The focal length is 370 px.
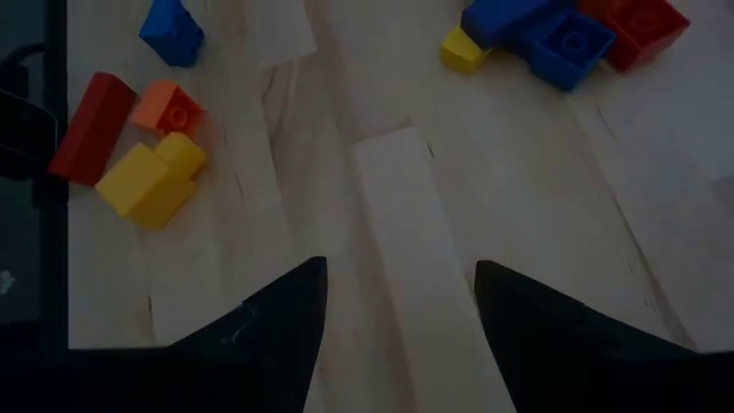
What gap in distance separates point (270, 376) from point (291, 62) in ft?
0.788

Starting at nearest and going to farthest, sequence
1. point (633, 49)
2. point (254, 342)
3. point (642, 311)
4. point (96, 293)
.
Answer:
point (254, 342)
point (642, 311)
point (633, 49)
point (96, 293)

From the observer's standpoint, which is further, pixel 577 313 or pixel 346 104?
pixel 346 104

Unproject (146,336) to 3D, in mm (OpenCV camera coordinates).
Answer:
(-134, 77, 220)

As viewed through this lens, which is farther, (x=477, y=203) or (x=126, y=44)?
(x=126, y=44)

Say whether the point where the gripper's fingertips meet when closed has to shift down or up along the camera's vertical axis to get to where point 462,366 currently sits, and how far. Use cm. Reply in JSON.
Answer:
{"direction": "down", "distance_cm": 6.2}

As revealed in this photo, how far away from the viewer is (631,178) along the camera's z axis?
20.3 centimetres

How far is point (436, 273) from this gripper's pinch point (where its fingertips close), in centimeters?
10.0

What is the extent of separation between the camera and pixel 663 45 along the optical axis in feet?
0.688

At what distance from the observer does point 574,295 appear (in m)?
0.191

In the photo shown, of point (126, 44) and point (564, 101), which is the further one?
point (126, 44)

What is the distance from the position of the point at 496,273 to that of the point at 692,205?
17.3 centimetres

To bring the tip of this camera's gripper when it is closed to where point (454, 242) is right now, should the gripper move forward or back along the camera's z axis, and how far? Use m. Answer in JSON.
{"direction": "forward", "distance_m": 0.099}

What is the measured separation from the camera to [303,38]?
0.868 ft

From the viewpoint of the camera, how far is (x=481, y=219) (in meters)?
0.209

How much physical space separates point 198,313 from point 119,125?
15.0cm

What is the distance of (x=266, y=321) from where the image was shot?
0.067m

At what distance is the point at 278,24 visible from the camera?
27.2 centimetres

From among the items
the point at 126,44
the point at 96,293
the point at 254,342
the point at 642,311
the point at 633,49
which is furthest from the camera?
the point at 126,44

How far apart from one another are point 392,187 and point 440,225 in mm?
36

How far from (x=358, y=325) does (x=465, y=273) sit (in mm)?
65

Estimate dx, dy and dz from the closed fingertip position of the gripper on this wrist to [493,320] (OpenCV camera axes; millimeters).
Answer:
(21, 10, -16)

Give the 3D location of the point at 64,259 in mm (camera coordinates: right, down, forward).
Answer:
(-202, 34, 244)

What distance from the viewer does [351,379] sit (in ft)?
0.643

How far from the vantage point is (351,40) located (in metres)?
0.258

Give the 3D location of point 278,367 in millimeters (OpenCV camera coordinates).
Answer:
(-16, 28, 66)

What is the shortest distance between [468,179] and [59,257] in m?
0.271
